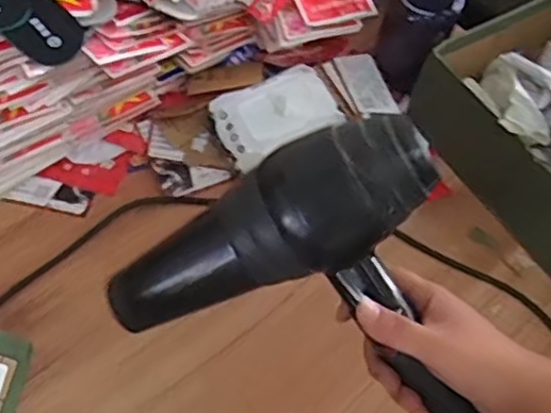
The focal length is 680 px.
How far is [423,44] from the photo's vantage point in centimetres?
85.3

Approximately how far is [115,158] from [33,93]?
0.525 ft

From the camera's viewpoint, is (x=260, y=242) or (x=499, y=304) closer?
(x=260, y=242)

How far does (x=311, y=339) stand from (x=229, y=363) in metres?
0.087

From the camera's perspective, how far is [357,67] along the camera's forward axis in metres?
0.899

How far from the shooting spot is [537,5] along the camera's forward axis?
86.3 cm

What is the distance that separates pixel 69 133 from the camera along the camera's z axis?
79.5cm

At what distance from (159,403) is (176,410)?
0.018 metres

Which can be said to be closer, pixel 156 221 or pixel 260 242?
pixel 260 242

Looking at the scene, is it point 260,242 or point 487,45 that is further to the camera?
point 487,45

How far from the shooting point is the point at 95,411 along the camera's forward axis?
2.225 ft

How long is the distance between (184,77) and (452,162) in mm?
360

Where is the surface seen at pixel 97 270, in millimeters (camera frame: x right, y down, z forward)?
(-200, 72, 765)

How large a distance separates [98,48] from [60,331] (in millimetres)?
299

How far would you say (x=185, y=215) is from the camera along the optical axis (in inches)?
31.69

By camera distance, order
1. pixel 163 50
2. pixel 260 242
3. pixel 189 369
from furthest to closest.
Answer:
pixel 163 50 > pixel 189 369 > pixel 260 242

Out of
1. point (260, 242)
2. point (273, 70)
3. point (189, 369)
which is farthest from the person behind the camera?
point (273, 70)

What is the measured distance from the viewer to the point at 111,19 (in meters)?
0.712

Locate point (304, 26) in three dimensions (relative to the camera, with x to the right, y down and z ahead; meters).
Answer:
(0.035, -0.223, 0.832)

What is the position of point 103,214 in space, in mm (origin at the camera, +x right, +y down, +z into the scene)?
(-202, 9, 796)

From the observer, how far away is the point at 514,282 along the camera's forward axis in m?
0.796

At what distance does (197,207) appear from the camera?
0.813 m

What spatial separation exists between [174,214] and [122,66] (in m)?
0.184
